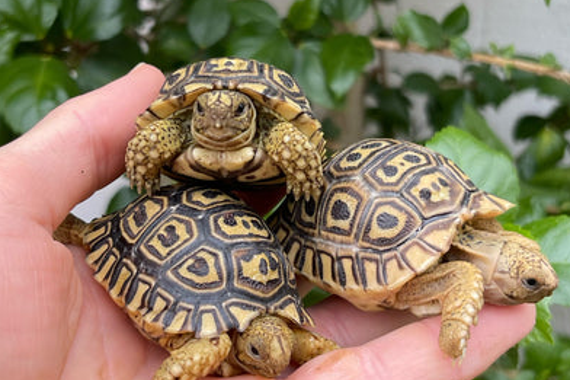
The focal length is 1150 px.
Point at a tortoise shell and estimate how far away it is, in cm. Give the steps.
Location: (378, 217)
Endpoints: (288, 255), (471, 182)
Size in pixels = sqrt((471 - 288)**2 + (255 - 182)**2) = 197 px
Real size ~ 5.0 cm
Distance from the camera = focal length * real size / size in pixels = 1150 * 5.0 / 197 = 29.2 cm
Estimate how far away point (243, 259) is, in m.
0.285
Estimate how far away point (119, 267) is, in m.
0.294
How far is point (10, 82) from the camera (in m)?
0.308
